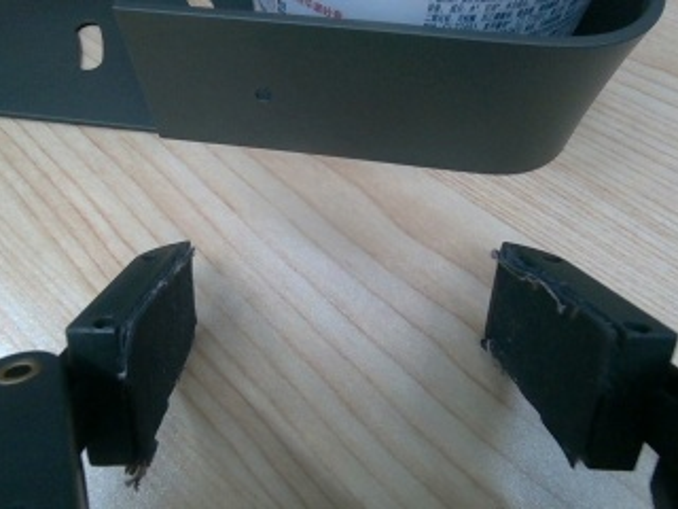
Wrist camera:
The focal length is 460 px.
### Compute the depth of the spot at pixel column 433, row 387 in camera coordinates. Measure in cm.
The spot at pixel column 433, row 387 sits about 10.2 centimeters away.

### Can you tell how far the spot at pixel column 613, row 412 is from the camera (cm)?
It's about 6.5 centimeters away.

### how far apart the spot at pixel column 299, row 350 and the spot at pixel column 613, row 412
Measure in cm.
Just about 6.0 centimeters.

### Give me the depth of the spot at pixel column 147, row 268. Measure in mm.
75 millimeters from the camera.

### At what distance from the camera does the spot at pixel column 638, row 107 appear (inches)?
The depth is 5.9 inches.

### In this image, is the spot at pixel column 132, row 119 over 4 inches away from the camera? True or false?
true

